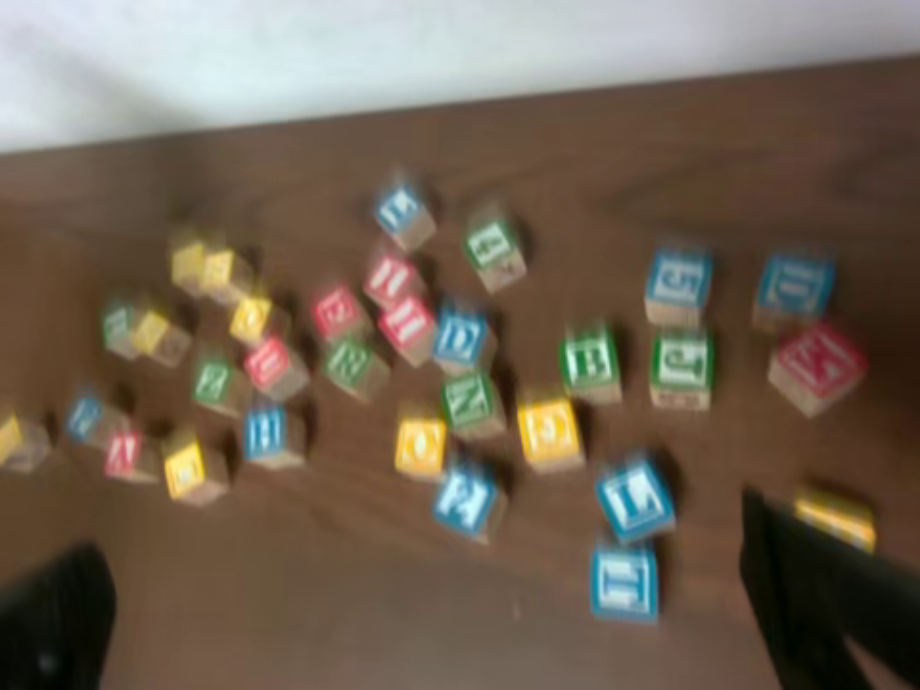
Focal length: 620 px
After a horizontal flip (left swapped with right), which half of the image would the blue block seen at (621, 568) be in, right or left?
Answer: Left.
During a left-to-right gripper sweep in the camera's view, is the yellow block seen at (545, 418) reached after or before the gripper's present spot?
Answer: After.
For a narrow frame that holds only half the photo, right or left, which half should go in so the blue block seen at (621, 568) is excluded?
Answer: Left.
